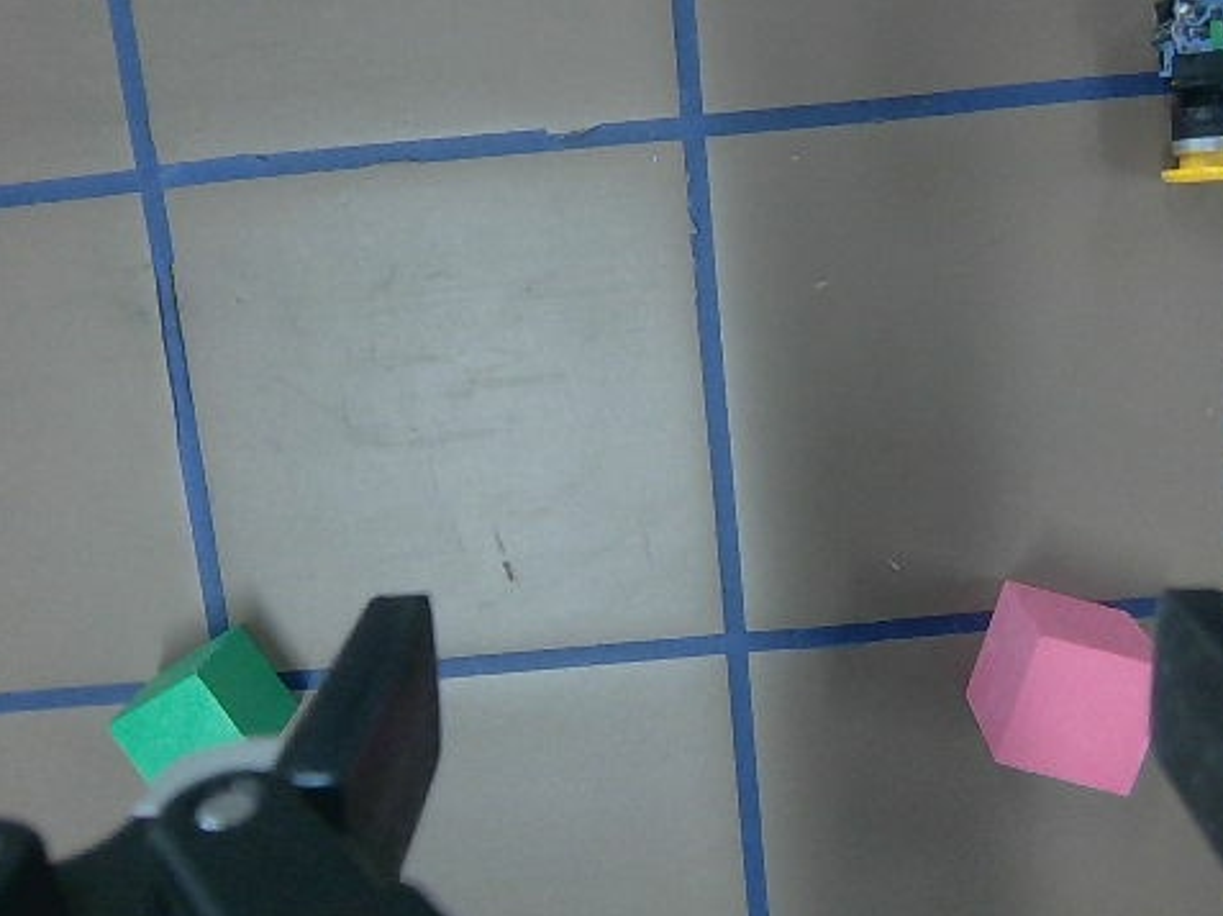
1. Which side of the green cube located at x=221, y=696, left or right, should a spoon go if it must sit between the green cube located at x=221, y=696 and the pink cube located at x=1065, y=665 in the picture?
right
2. Turn this photo 90° to the right: does the pink cube located at x=1065, y=665 end up below or above the green cube located at x=221, y=696?
below
